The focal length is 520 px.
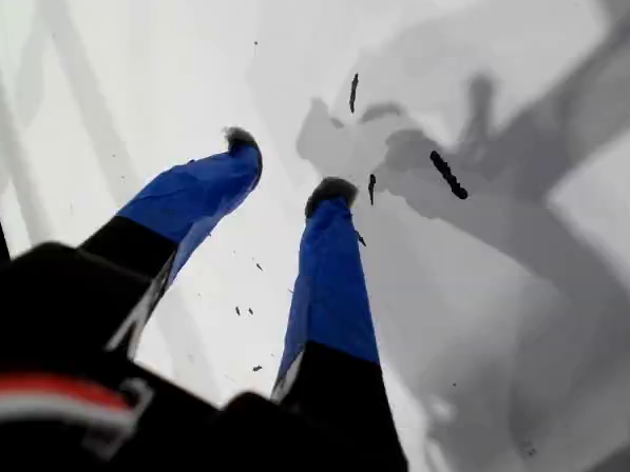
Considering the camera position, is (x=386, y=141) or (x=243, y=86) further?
(x=243, y=86)

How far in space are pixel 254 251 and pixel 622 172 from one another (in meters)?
0.144

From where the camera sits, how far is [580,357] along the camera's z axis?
0.142 m

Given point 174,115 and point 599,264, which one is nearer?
point 599,264

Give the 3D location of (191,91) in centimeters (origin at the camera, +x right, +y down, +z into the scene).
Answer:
(-5.4, -6.4, 22.9)

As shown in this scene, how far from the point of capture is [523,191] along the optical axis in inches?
5.55

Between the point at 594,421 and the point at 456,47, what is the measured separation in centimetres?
11.0

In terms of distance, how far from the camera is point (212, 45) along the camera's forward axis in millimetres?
211

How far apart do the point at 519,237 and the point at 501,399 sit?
0.053 m

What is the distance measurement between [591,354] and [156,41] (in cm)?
21.2

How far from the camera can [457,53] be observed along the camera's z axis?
0.144 m

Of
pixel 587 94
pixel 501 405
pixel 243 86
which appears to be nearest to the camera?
pixel 587 94

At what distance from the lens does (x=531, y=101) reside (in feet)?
0.440

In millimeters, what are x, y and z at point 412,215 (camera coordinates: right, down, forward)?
(31, -7, 167)

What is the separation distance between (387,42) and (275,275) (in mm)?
105

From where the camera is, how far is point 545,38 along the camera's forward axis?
12.9cm

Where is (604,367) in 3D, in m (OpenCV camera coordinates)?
(0.076, 0.035, 0.138)

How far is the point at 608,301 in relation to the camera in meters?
0.134

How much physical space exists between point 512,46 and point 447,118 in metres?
0.025

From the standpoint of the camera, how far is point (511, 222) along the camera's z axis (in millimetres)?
145

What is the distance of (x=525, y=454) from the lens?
16.1cm

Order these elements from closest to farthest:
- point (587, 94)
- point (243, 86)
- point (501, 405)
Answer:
point (587, 94), point (501, 405), point (243, 86)

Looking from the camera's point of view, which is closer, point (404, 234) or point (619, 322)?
point (619, 322)
